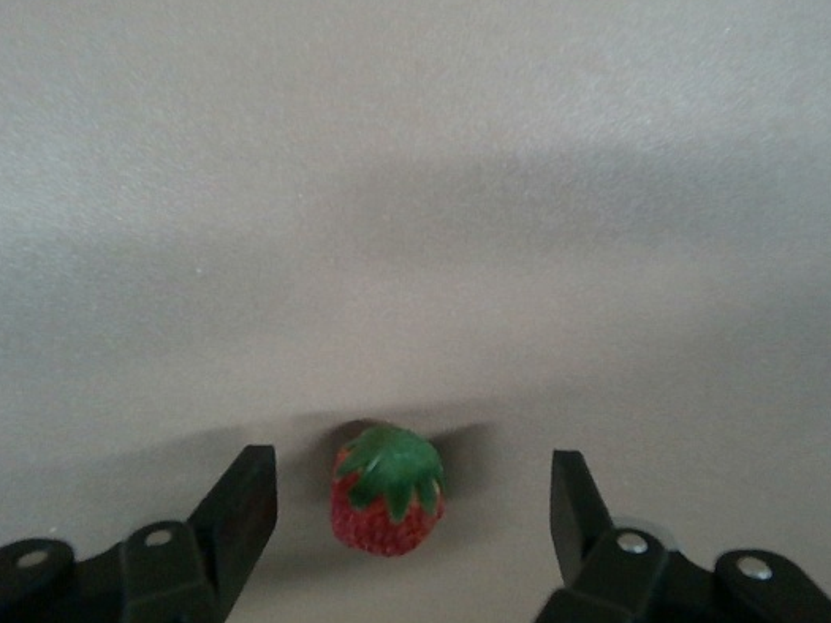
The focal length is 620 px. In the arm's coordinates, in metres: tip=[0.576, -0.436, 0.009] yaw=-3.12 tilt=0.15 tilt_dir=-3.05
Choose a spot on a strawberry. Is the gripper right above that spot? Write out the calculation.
Strawberry: at (388, 471)
Spot straight below the gripper: (412, 496)
Error right in the picture ≈ -0.007 m
Error up in the picture ≈ 0.010 m
Picture right, in the arm's axes = (cos(yaw), sin(yaw)) = (cos(-3.12), sin(-3.12)) = (-1.000, -0.022)
Picture up, in the arm's axes = (-sin(yaw), cos(yaw)) = (0.022, -1.000)
Move = error right × picture right + error up × picture up = -0.007 × (-1.000, -0.022) + 0.010 × (0.022, -1.000) = (0.007, -0.010) m
Goal = tip + move = (0.576, -0.436) + (0.007, -0.010) = (0.583, -0.446) m
Distance to move = √(0.007² + (-0.010)²) = 0.012 m
Lined up (within 0.02 m)? 0.012 < 0.02, so yes
